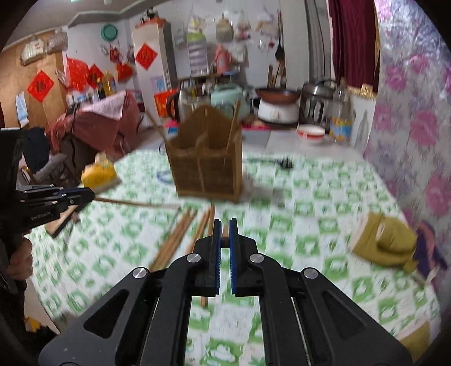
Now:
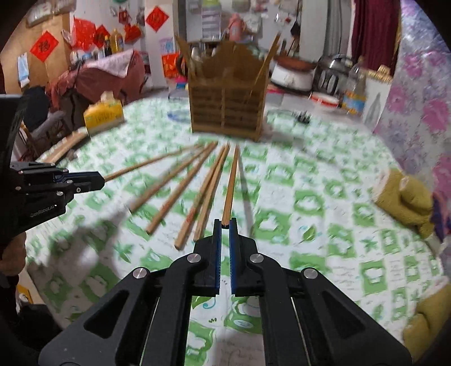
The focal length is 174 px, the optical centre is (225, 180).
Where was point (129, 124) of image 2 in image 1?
[123, 186]
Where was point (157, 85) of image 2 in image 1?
[153, 123]
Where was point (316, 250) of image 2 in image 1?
hidden
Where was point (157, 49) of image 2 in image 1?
[149, 88]
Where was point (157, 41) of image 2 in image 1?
[148, 79]
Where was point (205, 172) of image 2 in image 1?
[188, 243]
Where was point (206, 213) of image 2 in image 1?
hidden
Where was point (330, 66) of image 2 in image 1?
[314, 92]
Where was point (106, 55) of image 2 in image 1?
[100, 98]
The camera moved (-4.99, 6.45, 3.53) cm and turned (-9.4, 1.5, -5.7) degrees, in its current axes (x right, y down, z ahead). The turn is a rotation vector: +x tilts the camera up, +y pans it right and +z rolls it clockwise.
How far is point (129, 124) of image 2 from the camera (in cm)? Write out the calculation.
In image 1: (123, 186)
Lens distortion: too large to triangulate
Estimated depth ≈ 40.3 cm
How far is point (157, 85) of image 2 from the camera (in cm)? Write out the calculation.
In image 1: (153, 123)
Lens distortion: too large to triangulate
Estimated depth ≈ 234.6 cm
